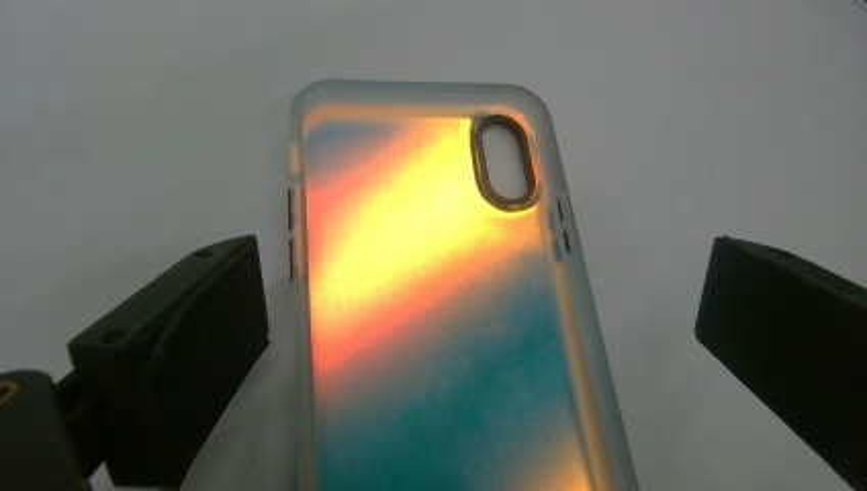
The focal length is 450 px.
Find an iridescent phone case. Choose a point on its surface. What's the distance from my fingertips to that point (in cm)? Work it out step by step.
Where the fingertips would meet: at (473, 253), depth: about 11.2 cm
Iridescent phone case: at (457, 397), depth: about 10.8 cm
Forward = object depth - fingertip depth = 10.8 - 11.2 = -0.4 cm
Right of the fingertips: about -0.4 cm
Down from the fingertips: about 3.5 cm
Total distance = sqrt(forward^2 + right^2 + down^2) = sqrt((-0.4)^2 + (-0.4)^2 + 3.5^2) = 3.5 cm
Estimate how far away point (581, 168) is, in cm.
14.1
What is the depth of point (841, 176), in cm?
16.5
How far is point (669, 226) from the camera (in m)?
0.140
